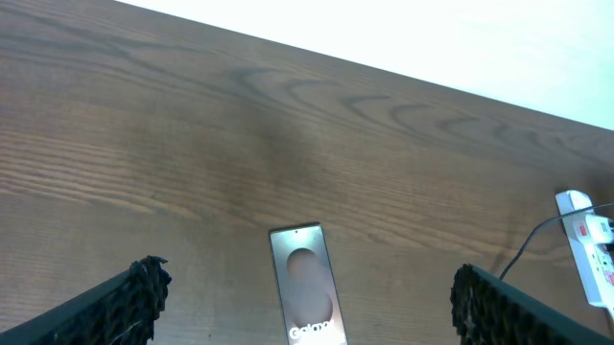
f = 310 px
How far are the fingers' ends from the phone? Report lengths in millimetres.
344
